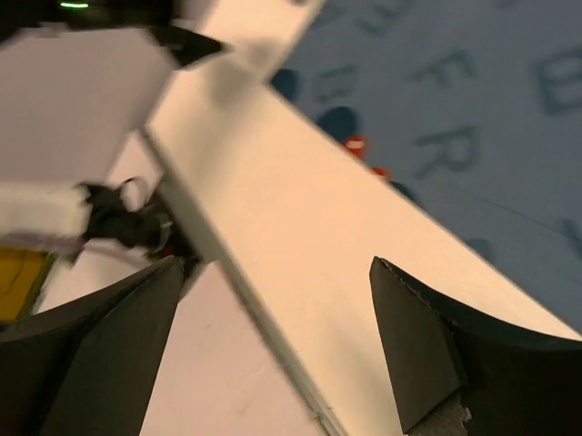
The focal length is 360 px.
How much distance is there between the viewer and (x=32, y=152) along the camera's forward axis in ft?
2.299

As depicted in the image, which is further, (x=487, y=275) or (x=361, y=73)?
(x=361, y=73)

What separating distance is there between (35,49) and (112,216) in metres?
0.362

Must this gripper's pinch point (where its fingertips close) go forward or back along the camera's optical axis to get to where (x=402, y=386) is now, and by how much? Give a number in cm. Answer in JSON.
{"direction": "back", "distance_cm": 4.2}

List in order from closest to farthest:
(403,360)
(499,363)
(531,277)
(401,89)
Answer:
1. (499,363)
2. (403,360)
3. (531,277)
4. (401,89)

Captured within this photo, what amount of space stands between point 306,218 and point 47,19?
1.100 ft

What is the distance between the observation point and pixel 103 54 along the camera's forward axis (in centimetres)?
66.8

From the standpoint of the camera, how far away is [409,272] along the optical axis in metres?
0.343

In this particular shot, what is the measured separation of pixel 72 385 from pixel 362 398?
0.328m

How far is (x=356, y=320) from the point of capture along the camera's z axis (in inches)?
14.47

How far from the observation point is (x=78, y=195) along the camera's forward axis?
0.482 m

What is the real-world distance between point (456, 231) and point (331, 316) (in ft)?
0.512

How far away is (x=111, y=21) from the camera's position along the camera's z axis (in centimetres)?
38.8

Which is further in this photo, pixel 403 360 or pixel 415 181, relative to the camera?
pixel 415 181

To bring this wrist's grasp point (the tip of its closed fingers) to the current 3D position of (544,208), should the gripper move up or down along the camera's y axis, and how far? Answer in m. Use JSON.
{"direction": "up", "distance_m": 0.029}

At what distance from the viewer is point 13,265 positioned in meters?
3.183

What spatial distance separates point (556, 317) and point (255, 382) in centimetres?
32.0

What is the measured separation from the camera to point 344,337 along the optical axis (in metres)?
0.373

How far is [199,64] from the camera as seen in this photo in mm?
666

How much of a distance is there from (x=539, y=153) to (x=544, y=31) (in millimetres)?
110

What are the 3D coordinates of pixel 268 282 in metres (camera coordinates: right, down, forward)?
(-0.029, 0.076, 0.454)

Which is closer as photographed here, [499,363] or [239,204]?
[499,363]

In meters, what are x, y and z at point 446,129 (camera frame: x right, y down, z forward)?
(0.151, -0.091, 0.344)

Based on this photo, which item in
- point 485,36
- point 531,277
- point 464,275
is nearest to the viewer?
point 531,277

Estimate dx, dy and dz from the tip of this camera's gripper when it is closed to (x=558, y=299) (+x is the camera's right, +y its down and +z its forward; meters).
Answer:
(0.208, 0.041, 0.116)

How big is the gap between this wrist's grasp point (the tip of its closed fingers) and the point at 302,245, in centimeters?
28.2

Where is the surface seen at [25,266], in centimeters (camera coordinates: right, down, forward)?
(-245.6, 39.9, 325.5)
